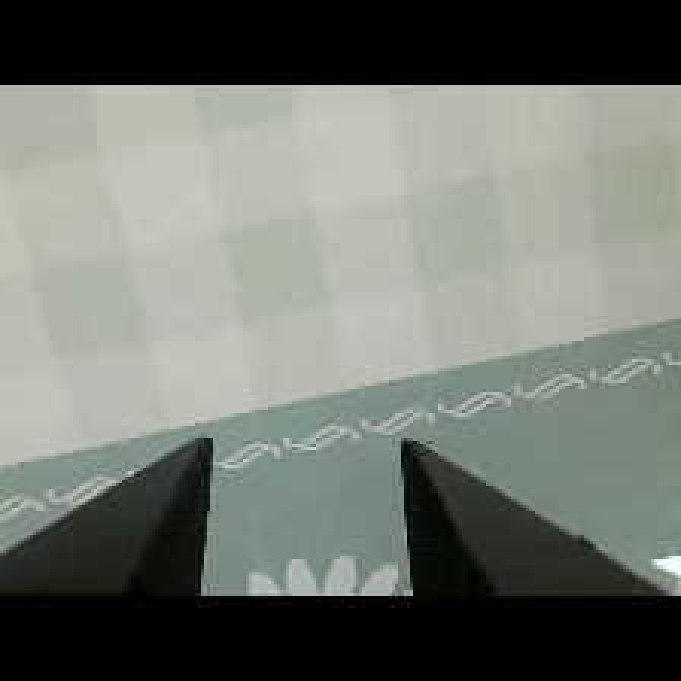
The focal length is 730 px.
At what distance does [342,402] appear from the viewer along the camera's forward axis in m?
0.321

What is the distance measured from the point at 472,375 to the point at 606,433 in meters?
0.069

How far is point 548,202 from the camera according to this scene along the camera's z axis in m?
0.314

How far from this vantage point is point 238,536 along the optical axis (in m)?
0.327

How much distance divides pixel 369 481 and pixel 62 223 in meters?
0.172

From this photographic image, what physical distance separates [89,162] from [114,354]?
0.079m

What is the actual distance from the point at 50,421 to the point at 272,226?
125 mm

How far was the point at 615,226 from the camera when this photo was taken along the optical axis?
31.9 centimetres

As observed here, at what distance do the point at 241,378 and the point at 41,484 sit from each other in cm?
9.8

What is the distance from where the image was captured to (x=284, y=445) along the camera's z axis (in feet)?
1.056

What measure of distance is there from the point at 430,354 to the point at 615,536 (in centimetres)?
12.6

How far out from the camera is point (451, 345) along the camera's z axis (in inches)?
12.65

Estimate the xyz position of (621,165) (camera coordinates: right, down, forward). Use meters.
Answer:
(0.131, -0.081, 0.314)

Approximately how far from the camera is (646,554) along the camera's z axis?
0.345 m

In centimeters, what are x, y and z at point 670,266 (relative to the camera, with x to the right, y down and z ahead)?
(15.6, -3.8, 32.4)

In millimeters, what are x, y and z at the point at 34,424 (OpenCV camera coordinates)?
(-120, 31, 310)

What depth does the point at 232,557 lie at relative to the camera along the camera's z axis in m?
0.328

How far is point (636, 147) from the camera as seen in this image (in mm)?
314
